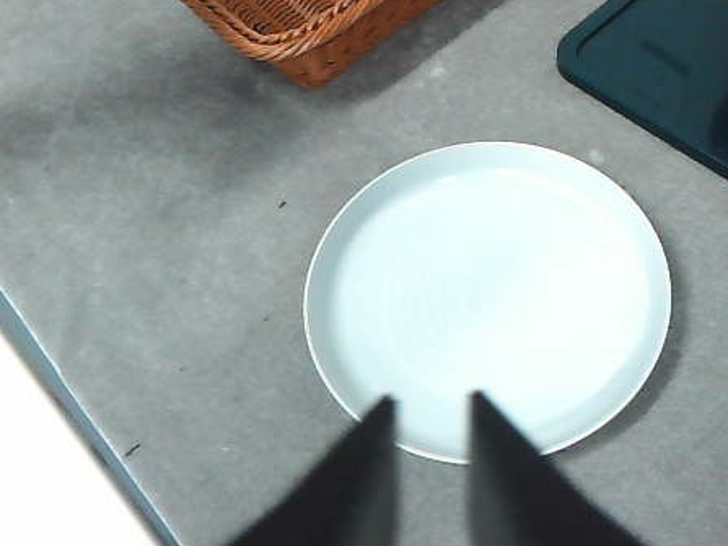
So how far away from us is pixel (2, 212) in this picture? (in cm)
Answer: 49.5 cm
Work out whether pixel (160, 139) or pixel (179, 374) is the more distant one.
Answer: pixel (160, 139)
Find the distance between pixel (132, 367) and the camera. (in cm)
Answer: 41.4 cm
For this image, determine the depth of pixel (337, 48). (in cm)
Answer: 46.7 cm
camera distance: pixel (310, 289) less than pixel (183, 215)? Yes or no?
Answer: yes
